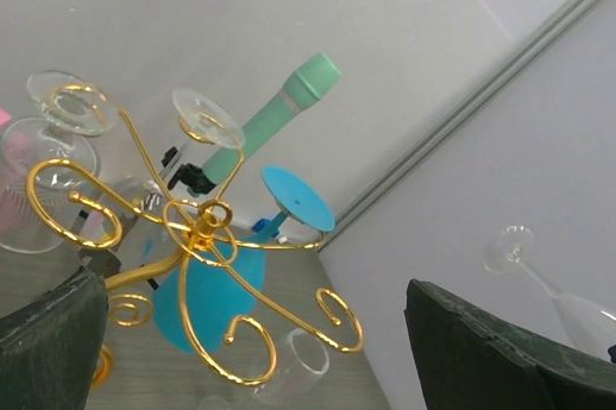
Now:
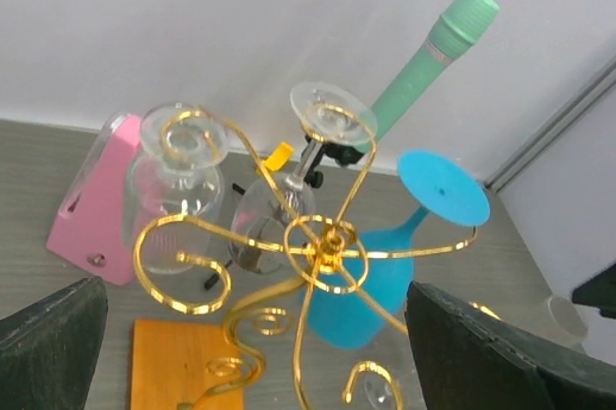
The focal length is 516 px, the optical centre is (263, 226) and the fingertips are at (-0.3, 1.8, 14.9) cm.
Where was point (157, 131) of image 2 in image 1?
[45, 92]
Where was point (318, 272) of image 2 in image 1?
[192, 248]
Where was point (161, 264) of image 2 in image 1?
[19, 241]
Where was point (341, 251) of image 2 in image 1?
[215, 232]
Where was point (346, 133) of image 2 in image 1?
[220, 137]
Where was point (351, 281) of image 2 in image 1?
[222, 258]
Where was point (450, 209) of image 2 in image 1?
[305, 216]
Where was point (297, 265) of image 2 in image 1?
[176, 237]
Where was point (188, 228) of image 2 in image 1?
[75, 179]
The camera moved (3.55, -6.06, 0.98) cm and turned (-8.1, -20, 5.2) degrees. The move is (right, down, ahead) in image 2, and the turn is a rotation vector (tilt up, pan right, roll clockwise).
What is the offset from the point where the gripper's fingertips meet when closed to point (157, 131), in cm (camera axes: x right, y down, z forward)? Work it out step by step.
In image 1: (45, 92)
Lens distortion: small
Without the rotation = (45, 92) rotated by (8.1, 20, -5.2) degrees = (218, 37)
Shift in y = 37 - 131 = -94 px
Pixels from centre = 37 - 226 = -189 px
Depth = (focal length * move down - pixels from centre * move ahead) / shift = (516 * (-6.06) - (-189) * 0.98) / (-94) = (-3126.96 - (-185.22)) / (-94) = -2941.74 / (-94) = 31.3 cm
Right of the camera = (x - centre x) * depth / focal length = (157 - 263) * 31.3 / 516 = -6.4 cm
Down from the camera = (y - centre y) * depth / focal length = (131 - 226) * 31.3 / 516 = -5.8 cm
From the fingertips = (right, down, depth) - fingertips = (-6.4, -5.8, 31.3) - (-0.3, 1.8, 14.9) = (-6.1, -7.6, 16.4) cm
If I closed now, would that point be between the fingertips? no
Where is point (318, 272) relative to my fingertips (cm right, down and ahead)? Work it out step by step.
In image 1: (192, 248)
Lens distortion: small
Without the rotation = (192, 248) rotated by (8.1, 20, -5.2) degrees = (373, 172)
Shift in y = 172 - 272 = -100 px
Pixels from centre = 172 - 226 = -54 px
Depth = (focal length * move down - pixels from centre * move ahead) / shift = (516 * (-6.06) - (-54) * 0.98) / (-100) = (-3126.96 - (-52.92)) / (-100) = -3074.04 / (-100) = 30.7 cm
Right of the camera = (x - centre x) * depth / focal length = (318 - 263) * 30.7 / 516 = 3.3 cm
Down from the camera = (y - centre y) * depth / focal length = (272 - 226) * 30.7 / 516 = 2.7 cm
From the fingertips = (right, down, depth) - fingertips = (3.3, 2.7, 30.7) - (-0.3, 1.8, 14.9) = (3.6, 0.9, 15.8) cm
If I closed now, would that point be between the fingertips? no
